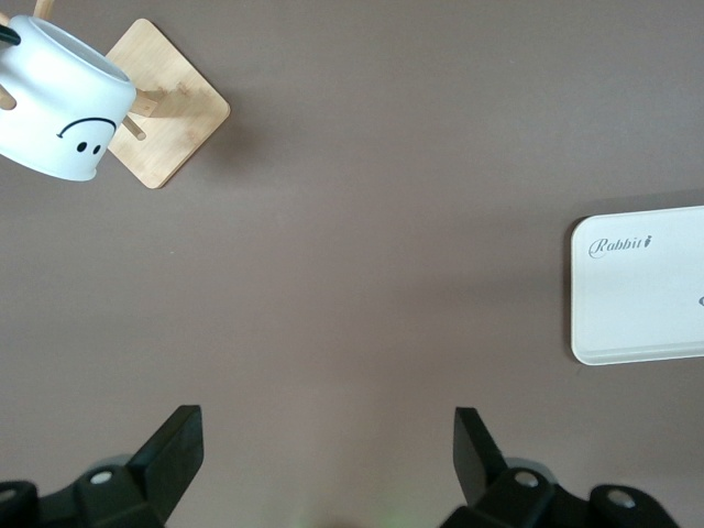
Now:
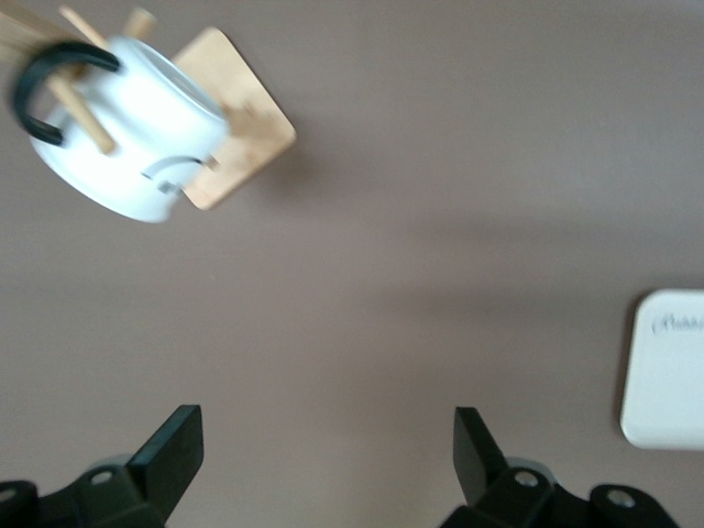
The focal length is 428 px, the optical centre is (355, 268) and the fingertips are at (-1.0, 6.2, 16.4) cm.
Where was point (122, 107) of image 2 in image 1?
[28, 76]
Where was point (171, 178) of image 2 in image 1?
[86, 139]
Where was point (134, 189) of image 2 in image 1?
[52, 150]
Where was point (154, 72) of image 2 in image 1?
[51, 42]
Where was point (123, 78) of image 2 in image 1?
[24, 50]
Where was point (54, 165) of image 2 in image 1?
out of view
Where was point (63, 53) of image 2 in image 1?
out of view
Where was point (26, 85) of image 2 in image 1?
out of view
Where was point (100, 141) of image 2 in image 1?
[1, 98]
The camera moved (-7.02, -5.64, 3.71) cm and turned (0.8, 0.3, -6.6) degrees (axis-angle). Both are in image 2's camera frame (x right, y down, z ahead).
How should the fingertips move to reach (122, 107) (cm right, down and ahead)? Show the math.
Match in image 1: (28, 76)
Lens distortion: small
Corrected for the turn = (28, 76) rotated by (-0.8, -0.3, 6.6) degrees = (51, 46)
Parallax in x = 51 - 122 = -71 px
Pixels from centre = 51 - 355 = -304 px
Depth = (focal length * move right - pixels from centre * move ahead) / parallax = (428 * (-7.02) - (-304) * 3.71) / (-71) = (-3004.56 - (-1127.84)) / (-71) = -1876.72 / (-71) = 26.4 cm
Right of the camera: about -14.6 cm
Down from the camera: about -10.0 cm
From the fingertips = (right, down, depth) - fingertips = (-14.6, -10.0, 26.4) - (-1.0, 6.2, 16.4) = (-13.6, -16.2, 10.0) cm
Between the fingers? no
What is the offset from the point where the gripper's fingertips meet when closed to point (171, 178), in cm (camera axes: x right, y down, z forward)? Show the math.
Match in image 1: (86, 139)
Lens distortion: small
Corrected for the turn = (86, 139) rotated by (-0.8, -0.3, 6.6) degrees = (100, 115)
Parallax in x = 100 - 171 = -71 px
Pixels from centre = 100 - 355 = -255 px
Depth = (focal length * move right - pixels from centre * move ahead) / parallax = (428 * (-7.02) - (-255) * 3.71) / (-71) = (-3004.56 - (-946.05)) / (-71) = -2058.51 / (-71) = 29.0 cm
Right of the camera = (x - centre x) * depth / focal length = (171 - 355) * 29.0 / 428 = -12.5 cm
Down from the camera = (y - centre y) * depth / focal length = (178 - 268) * 29.0 / 428 = -6.1 cm
From the fingertips = (right, down, depth) - fingertips = (-12.5, -6.1, 29.0) - (-1.0, 6.2, 16.4) = (-11.5, -12.3, 12.6) cm
Between the fingers? no
